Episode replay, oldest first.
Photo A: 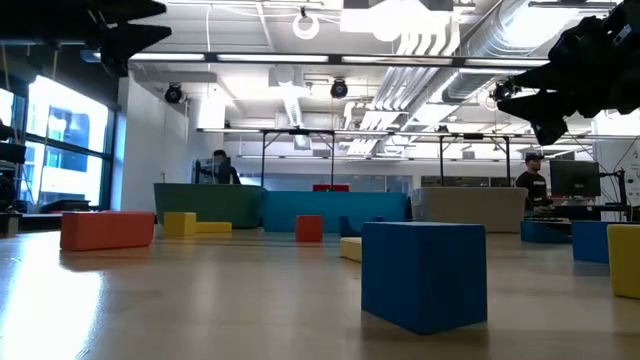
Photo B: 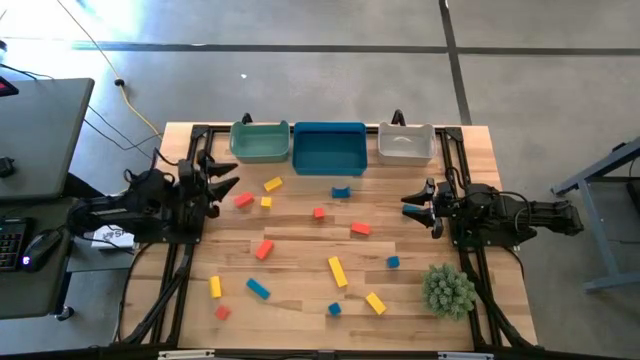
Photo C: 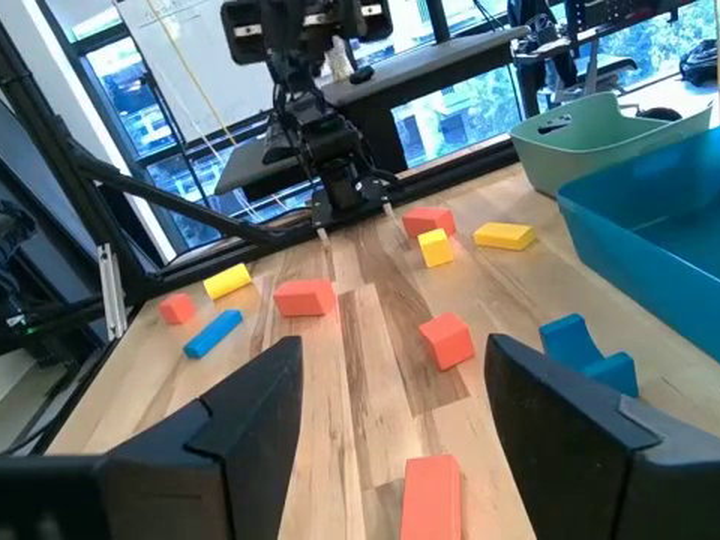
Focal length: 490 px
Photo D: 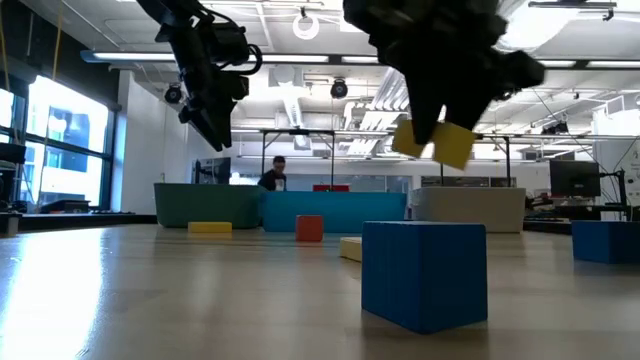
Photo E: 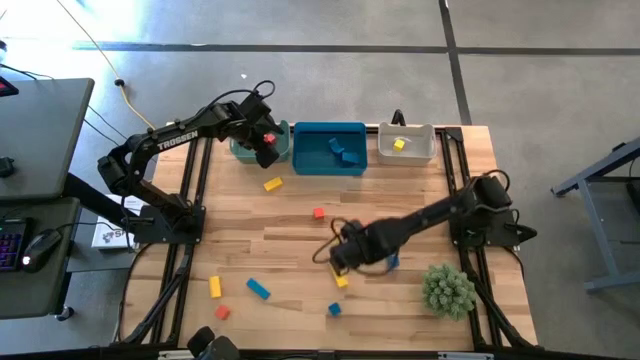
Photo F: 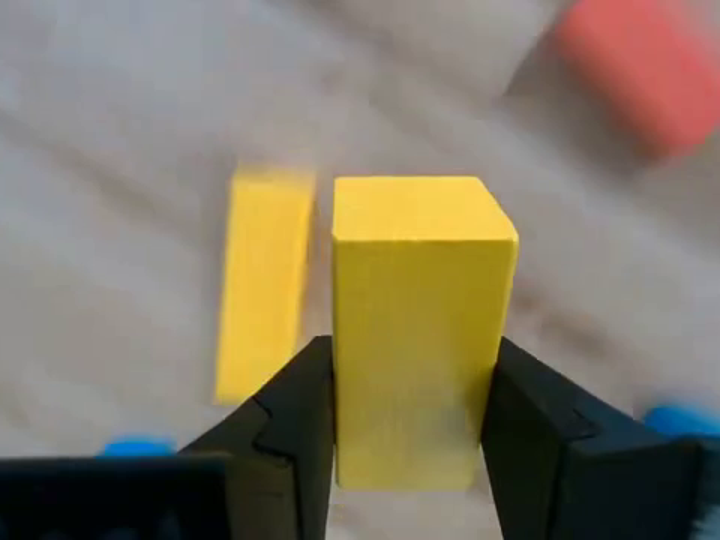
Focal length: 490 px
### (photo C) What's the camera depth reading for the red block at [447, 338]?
Roughly 37.1 cm.

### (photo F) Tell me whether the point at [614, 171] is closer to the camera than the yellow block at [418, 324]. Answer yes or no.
No.

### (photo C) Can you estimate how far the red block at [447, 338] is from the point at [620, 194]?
Roughly 22.8 cm.

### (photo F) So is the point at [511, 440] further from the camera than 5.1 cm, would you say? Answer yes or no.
Yes.

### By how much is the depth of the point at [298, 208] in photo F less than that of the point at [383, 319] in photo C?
30.0 cm.

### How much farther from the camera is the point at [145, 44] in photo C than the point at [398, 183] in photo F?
287.2 cm.

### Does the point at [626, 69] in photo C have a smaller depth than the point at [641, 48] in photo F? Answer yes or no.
No.

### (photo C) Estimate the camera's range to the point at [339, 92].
Roughly 115.6 cm.

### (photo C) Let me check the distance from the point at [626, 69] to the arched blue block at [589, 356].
Roughly 394.8 cm.

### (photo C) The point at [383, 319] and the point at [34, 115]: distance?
Roughly 56.5 cm.

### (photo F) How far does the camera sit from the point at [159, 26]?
Roughly 18.6 cm.

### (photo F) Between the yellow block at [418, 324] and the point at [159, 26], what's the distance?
Roughly 17.2 cm.

